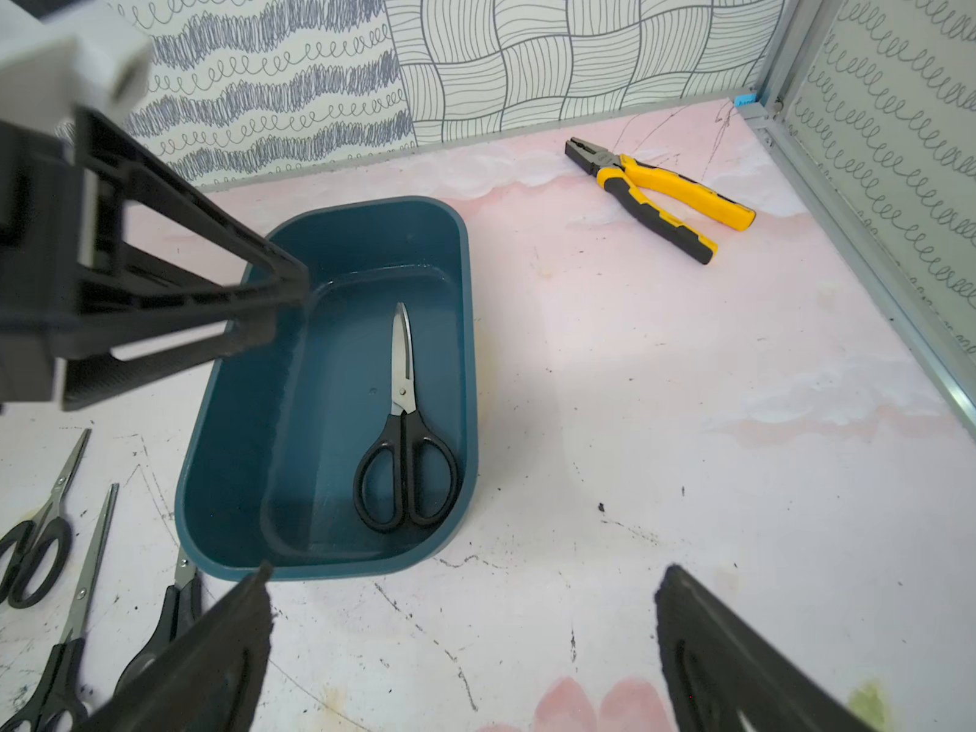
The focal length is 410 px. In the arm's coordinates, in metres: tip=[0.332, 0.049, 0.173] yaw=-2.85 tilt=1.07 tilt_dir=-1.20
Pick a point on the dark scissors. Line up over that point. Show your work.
Dark scissors: pixel (55, 699)
Going straight down, the gripper lands at: (498, 632)
Error right in the picture ~ -0.250 m
Error up in the picture ~ -0.033 m
Picture right, in the arm's axes = (cos(yaw), sin(yaw)) = (cos(-2.85), sin(-2.85)) = (-0.958, -0.287)
Picture up, in the arm's axes = (-sin(yaw), cos(yaw)) = (0.287, -0.958)
Move = error right * picture right + error up * picture up = -0.250 * (-0.958, -0.287) + (-0.033) * (0.287, -0.958) = (0.230, 0.103) m
New position = tip + move = (0.332, 0.049) + (0.230, 0.103) = (0.562, 0.152) m
Distance to move = sqrt(0.230**2 + 0.103**2) = 0.252 m
Lined up before the move (within 0.02 m)? 0.252 >= 0.02, so no
